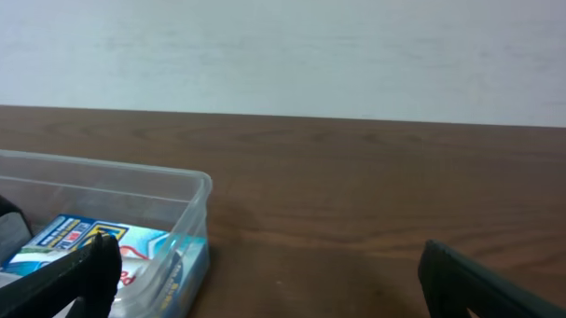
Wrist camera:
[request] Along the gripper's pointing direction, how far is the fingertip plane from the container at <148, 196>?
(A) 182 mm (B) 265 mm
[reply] A
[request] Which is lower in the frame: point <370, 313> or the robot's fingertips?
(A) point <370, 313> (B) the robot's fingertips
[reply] A
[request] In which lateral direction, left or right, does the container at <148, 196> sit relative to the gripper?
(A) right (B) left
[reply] B
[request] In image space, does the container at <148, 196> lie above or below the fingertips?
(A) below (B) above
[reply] B
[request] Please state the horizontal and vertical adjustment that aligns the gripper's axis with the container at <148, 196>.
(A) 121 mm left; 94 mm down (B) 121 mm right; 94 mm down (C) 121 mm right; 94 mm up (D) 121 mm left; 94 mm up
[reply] A
